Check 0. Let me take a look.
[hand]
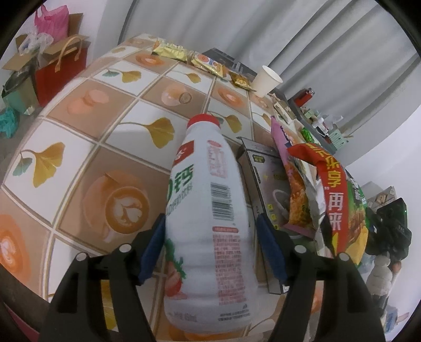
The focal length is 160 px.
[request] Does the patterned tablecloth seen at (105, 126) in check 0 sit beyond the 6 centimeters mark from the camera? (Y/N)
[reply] Y
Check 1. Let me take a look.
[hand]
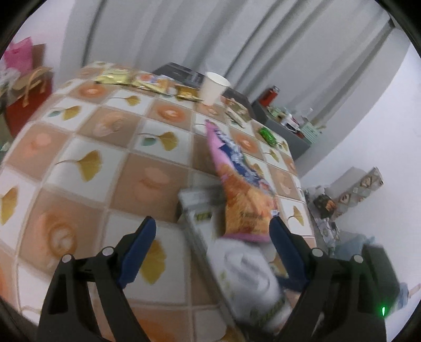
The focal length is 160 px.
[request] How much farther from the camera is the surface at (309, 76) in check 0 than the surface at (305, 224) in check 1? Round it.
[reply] 50 centimeters
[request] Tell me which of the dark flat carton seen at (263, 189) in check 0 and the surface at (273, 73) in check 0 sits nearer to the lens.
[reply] the dark flat carton seen at (263, 189) in check 0
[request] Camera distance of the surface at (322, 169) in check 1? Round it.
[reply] 128 centimeters
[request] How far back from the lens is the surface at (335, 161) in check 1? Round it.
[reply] 120 centimeters
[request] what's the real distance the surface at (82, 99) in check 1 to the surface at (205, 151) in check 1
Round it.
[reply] 29 centimeters
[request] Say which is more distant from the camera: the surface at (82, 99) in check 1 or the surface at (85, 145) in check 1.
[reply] the surface at (82, 99) in check 1
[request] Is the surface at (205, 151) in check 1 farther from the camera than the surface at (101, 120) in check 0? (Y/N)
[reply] Y
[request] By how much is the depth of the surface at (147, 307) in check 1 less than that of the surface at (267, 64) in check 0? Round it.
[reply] 70 centimeters
